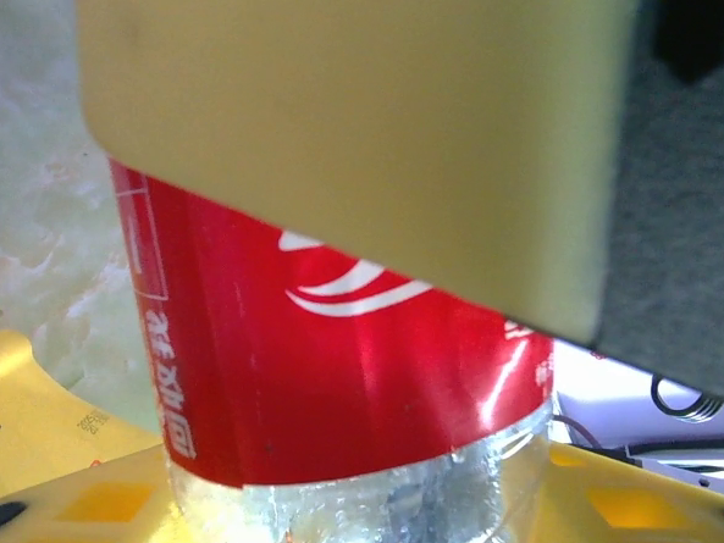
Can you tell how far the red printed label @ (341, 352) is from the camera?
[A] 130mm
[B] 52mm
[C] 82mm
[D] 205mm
[B]
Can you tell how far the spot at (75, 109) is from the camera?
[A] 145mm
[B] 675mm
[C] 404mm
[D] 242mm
[D]
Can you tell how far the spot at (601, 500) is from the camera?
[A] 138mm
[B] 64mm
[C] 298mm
[B]
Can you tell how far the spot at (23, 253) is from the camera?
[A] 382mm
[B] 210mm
[B]
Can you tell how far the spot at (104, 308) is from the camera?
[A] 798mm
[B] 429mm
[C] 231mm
[C]
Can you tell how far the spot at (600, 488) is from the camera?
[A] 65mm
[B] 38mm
[A]
